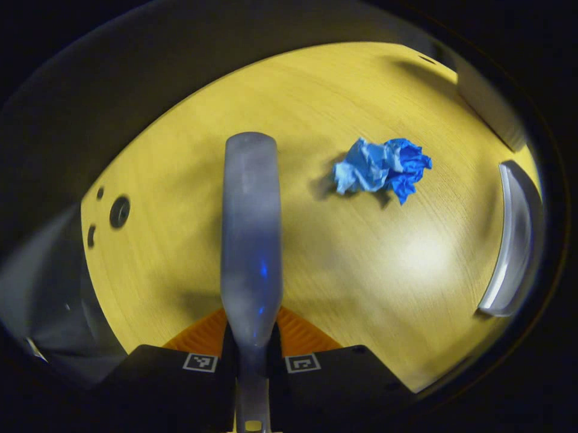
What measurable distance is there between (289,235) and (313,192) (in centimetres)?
4.1

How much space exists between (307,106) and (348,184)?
116 millimetres

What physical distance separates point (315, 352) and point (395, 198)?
0.434 ft

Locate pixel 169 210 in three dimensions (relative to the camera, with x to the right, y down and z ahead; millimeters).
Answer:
(-116, -8, 162)

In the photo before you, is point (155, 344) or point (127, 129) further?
point (127, 129)

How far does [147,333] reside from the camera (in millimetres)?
131

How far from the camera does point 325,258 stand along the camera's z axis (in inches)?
5.29

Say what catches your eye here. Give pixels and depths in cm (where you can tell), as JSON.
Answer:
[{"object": "small broom", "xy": [252, 235]}, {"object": "yellow counter", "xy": [362, 264], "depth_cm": 13.0}]

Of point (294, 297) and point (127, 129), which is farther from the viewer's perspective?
point (127, 129)

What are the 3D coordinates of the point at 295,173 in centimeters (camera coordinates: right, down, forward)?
(0.6, -3.9, 15.3)

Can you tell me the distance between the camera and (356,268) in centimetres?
13.0

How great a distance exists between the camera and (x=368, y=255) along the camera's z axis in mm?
131

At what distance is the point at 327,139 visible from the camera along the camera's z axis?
0.158 m

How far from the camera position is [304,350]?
0.246 feet

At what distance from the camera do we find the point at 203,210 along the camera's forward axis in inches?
6.15

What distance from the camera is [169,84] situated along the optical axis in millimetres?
163

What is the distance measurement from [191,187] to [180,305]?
13.0 cm
